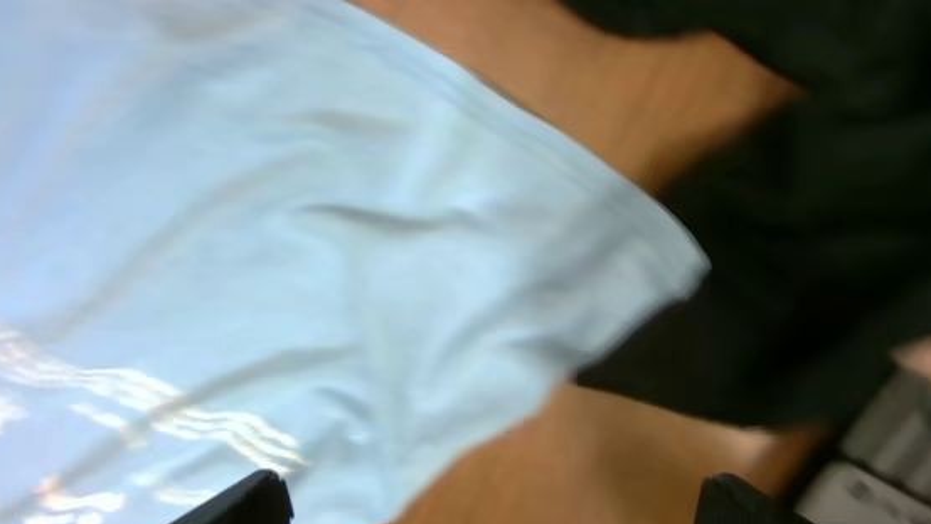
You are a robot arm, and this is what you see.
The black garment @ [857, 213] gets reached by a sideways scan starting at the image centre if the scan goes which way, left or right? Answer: right
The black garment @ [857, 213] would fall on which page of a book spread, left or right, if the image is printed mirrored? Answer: left
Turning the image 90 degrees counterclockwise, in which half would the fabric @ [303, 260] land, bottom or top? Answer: bottom
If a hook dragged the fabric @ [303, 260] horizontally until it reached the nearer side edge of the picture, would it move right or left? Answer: left
